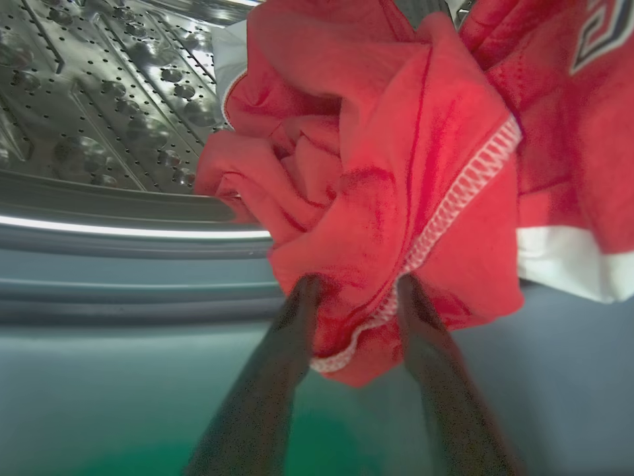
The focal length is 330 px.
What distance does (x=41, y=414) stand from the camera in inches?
4.28

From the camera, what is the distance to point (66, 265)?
0.13 metres

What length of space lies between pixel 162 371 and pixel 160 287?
0.03 meters

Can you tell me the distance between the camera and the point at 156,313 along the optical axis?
129mm

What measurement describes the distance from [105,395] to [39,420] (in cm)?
1.9

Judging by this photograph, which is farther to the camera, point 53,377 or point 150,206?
point 150,206

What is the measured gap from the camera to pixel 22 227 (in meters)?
0.13

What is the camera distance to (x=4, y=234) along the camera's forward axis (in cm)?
13.1

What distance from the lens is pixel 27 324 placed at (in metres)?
0.12

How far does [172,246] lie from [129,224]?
0.02 metres

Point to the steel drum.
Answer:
(67, 85)

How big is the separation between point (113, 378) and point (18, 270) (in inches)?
2.11

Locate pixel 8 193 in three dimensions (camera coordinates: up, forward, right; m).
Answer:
(0.019, 0.143, -0.128)

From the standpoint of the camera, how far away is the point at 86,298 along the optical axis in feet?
0.42

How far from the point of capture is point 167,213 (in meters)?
0.15

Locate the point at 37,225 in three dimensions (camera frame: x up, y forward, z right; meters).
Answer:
(0.005, 0.136, -0.110)

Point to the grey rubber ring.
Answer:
(100, 291)
